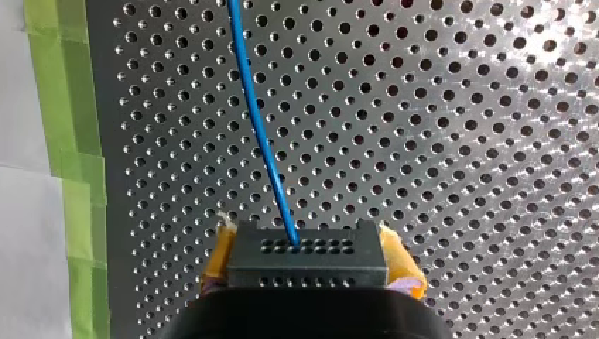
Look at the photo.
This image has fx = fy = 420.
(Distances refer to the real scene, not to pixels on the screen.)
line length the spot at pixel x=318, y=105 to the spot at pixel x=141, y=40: 143mm
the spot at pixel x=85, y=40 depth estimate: 329mm
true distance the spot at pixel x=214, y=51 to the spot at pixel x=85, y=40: 102mm
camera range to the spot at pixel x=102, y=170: 369mm
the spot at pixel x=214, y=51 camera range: 320mm
